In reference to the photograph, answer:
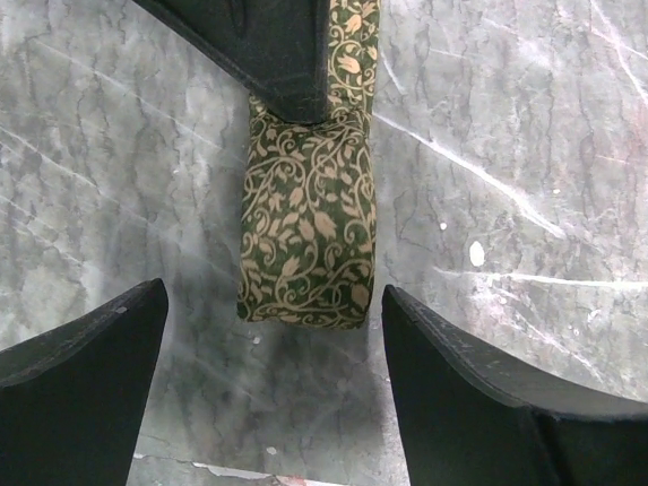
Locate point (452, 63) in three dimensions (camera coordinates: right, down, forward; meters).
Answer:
(0.047, -0.066, 0.181)

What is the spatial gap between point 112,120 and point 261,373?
10.1 cm

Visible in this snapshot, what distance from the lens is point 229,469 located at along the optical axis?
0.520 feet

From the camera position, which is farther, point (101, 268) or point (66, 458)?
point (101, 268)

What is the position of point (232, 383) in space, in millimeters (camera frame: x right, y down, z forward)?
(-31, 47, 161)

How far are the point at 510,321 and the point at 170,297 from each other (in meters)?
0.118

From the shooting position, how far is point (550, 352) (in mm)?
175

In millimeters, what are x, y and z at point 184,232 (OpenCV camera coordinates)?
(-48, -4, 164)

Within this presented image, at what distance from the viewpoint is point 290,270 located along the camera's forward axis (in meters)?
0.138

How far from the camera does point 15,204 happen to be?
158mm

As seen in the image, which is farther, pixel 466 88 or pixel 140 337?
pixel 466 88

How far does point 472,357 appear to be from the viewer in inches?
3.61

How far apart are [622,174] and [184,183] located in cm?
15.9

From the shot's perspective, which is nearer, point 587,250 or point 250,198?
point 250,198

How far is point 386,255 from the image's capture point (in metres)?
0.171

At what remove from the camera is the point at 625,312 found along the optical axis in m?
0.180

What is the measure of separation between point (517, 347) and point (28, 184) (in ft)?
0.581

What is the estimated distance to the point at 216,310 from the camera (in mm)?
163

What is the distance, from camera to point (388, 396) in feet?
0.549

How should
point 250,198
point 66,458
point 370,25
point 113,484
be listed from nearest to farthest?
point 66,458 → point 113,484 → point 250,198 → point 370,25

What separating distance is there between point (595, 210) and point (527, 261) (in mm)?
32

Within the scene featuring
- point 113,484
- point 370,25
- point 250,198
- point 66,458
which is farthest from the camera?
point 370,25

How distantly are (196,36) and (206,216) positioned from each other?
61 millimetres
